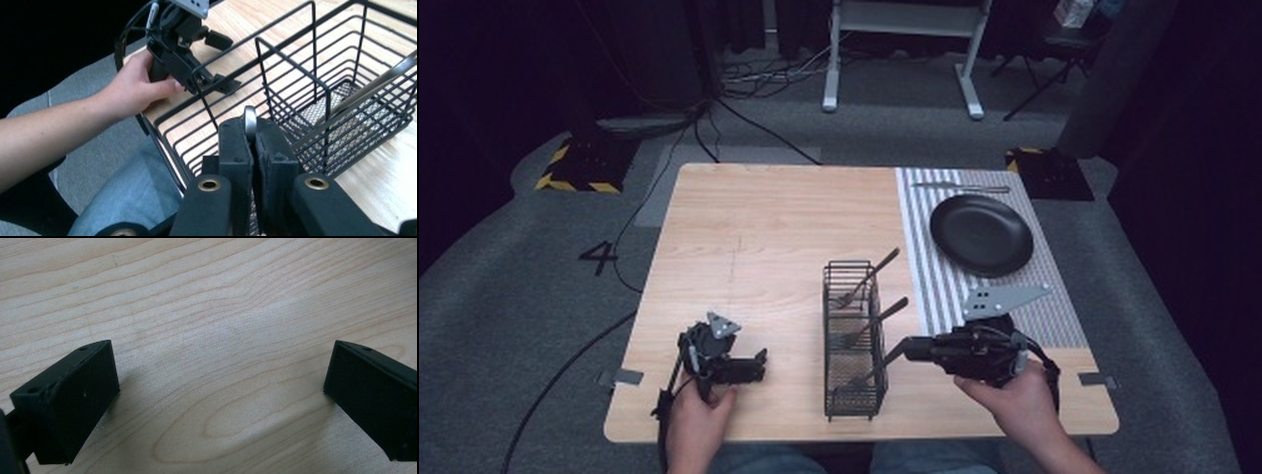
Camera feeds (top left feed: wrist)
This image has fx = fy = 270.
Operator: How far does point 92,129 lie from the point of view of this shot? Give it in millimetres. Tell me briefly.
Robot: In this image, the depth of point 92,129 is roughly 367 millimetres.
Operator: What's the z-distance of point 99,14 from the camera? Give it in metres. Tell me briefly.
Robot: From the lens, point 99,14 is about 1.267 metres away.
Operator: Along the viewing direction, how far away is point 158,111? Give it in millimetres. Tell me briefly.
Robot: The camera is separated from point 158,111 by 396 millimetres.
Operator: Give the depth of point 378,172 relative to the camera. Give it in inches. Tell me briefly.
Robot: Point 378,172 has a depth from the camera of 9.9 inches.
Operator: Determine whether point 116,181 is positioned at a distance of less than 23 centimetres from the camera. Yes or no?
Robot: no
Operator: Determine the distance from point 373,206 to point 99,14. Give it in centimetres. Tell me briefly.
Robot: Between point 373,206 and point 99,14, the distance is 133.3 centimetres.
